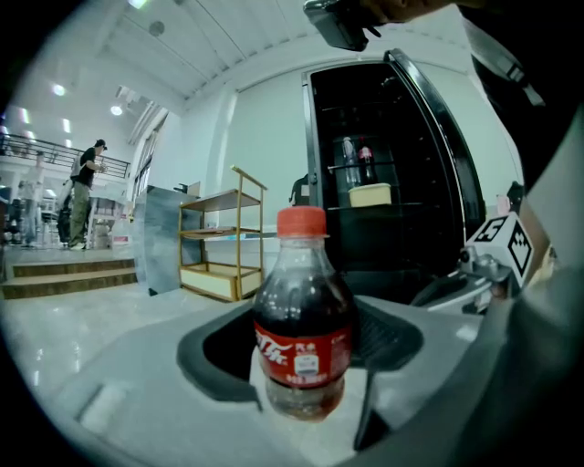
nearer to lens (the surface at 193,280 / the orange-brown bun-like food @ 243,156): orange-brown bun-like food not found
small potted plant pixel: no small potted plant in view
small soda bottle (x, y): 303,320
